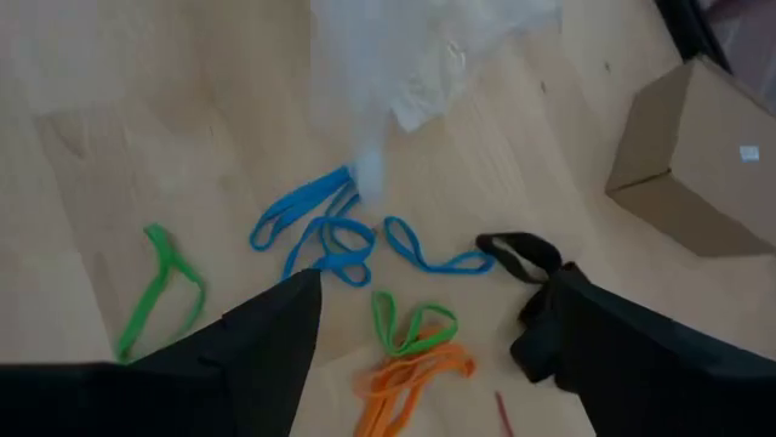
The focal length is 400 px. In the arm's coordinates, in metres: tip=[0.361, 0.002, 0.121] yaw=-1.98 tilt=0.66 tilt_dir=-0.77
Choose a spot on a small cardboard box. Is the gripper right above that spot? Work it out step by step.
Small cardboard box: pixel (694, 170)
Where the gripper would land: (351, 305)
Offset right in the image ≈ 0.215 m
Offset up in the image ≈ 0.087 m
Image right, in the arm's axes = (cos(yaw), sin(yaw)) = (cos(-1.98), sin(-1.98)) = (-0.398, -0.917)
Image up, in the arm's axes = (-sin(yaw), cos(yaw)) = (0.917, -0.398)
Move = offset right * image right + offset up * image up = 0.215 * (-0.398, -0.917) + 0.087 * (0.917, -0.398) = (-0.006, -0.232) m
Goal = tip + move = (0.361, 0.002) + (-0.006, -0.232) = (0.355, -0.230) m
Length of the move = sqrt((-0.006)^2 + (-0.232)^2) = 0.232 m
Lined up (within 0.02 m)? 0.232 >= 0.02, so no
